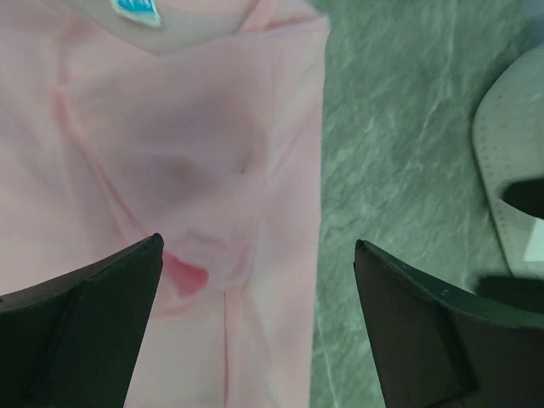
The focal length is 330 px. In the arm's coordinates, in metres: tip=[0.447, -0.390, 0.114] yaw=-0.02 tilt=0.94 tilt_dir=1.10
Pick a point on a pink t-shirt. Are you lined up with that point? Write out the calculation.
Pink t-shirt: at (178, 131)
Going straight down, the gripper lands at: (194, 224)
Gap right in the picture ≈ -0.011 m
Gap up in the picture ≈ 0.061 m
Picture right, in the arm's axes = (cos(yaw), sin(yaw)) = (cos(-0.02), sin(-0.02)) = (1.000, -0.020)
Picture up, in the arm's axes = (-sin(yaw), cos(yaw)) = (0.020, 1.000)
Move = gap right × picture right + gap up × picture up = -0.011 × (1.000, -0.020) + 0.061 × (0.020, 1.000) = (-0.010, 0.061) m
Goal = tip + move = (0.447, -0.390) + (-0.010, 0.061) = (0.437, -0.329) m
Length of the move = √((-0.010)² + 0.061²) = 0.062 m
Lined up (within 0.02 m)? 0.062 ≥ 0.02, so no
